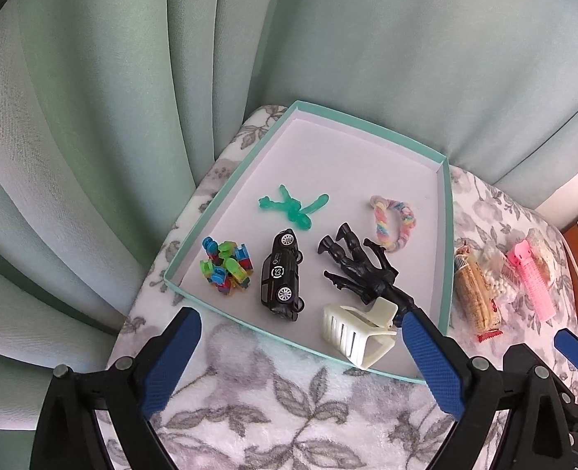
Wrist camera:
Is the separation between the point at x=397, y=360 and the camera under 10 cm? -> nope
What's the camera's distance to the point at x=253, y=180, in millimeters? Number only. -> 276
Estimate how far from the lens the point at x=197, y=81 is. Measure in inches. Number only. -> 7.3
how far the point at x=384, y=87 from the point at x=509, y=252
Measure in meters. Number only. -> 0.269
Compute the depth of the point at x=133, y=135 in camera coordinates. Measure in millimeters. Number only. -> 154
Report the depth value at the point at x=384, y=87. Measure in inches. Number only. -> 10.6
